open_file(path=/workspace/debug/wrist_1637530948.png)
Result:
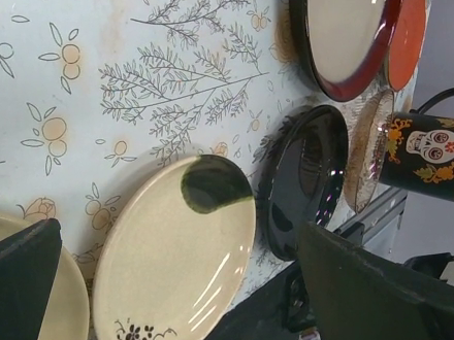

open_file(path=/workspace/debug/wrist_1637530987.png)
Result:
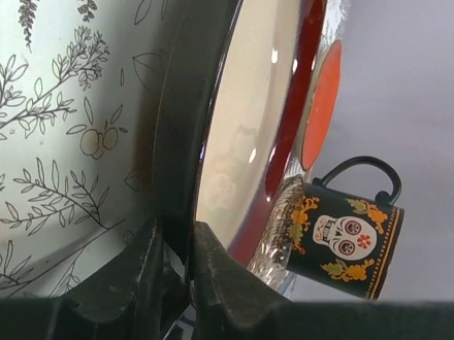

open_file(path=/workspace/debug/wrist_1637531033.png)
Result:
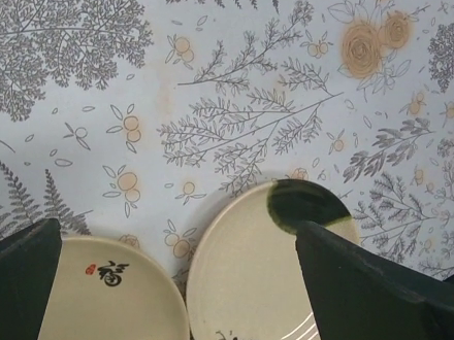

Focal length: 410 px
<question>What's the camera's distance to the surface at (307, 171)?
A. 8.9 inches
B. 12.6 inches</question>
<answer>B</answer>
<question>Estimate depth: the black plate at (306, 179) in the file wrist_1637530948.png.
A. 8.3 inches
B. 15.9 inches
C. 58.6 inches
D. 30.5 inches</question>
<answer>B</answer>
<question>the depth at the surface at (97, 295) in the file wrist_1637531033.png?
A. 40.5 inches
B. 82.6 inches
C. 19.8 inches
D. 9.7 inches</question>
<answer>D</answer>
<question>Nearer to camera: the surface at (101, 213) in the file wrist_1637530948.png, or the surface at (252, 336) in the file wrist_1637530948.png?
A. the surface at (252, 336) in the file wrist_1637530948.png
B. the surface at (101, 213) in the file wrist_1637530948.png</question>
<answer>B</answer>
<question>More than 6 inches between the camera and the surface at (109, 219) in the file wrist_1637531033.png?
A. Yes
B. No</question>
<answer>A</answer>
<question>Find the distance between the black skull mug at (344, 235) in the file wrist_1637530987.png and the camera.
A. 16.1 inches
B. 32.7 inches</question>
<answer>A</answer>
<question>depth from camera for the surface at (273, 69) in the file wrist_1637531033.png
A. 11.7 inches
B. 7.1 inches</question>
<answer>A</answer>
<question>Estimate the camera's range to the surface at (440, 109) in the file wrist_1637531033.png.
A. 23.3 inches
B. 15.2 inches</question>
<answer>B</answer>
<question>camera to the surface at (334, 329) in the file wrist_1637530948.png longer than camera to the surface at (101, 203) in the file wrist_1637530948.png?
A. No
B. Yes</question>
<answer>A</answer>
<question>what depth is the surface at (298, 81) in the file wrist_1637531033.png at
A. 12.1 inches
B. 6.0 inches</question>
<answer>A</answer>
